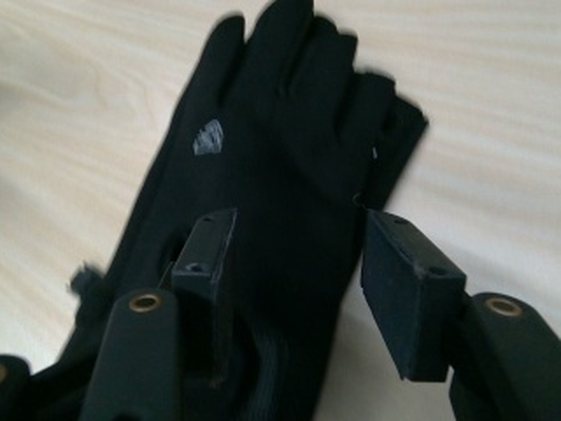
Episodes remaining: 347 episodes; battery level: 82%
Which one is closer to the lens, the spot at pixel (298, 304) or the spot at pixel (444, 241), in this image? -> spot at pixel (298, 304)
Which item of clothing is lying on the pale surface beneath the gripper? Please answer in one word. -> Gloves
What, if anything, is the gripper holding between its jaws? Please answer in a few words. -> Nothing; the jaws are open.
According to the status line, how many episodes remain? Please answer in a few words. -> 347 episodes
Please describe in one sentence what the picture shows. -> The picture shows the open dark jaws of a gripper above black gloves with a small grey mark, which rest on a light wood-grain surface.
